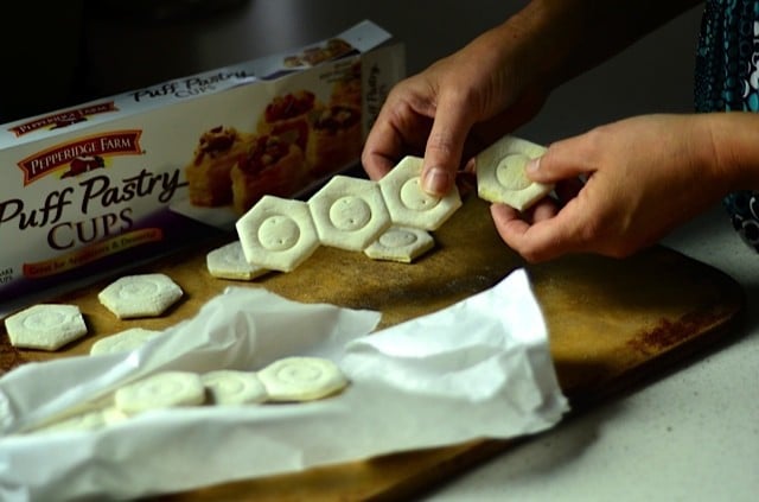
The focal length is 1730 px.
Which of the two, the pastry dough round at (x=301, y=379) or point (x=138, y=194), is further from the camera? point (x=138, y=194)
What is the direct line distance between the hexagonal pastry disc at (x=349, y=213) and the pastry dough round at (x=301, y=379)? Use meters. Just the number. 0.19
Estimate the distance between the camera and the hexagonal pastry disc at (x=349, y=213). Use meters. Just the number. 1.25
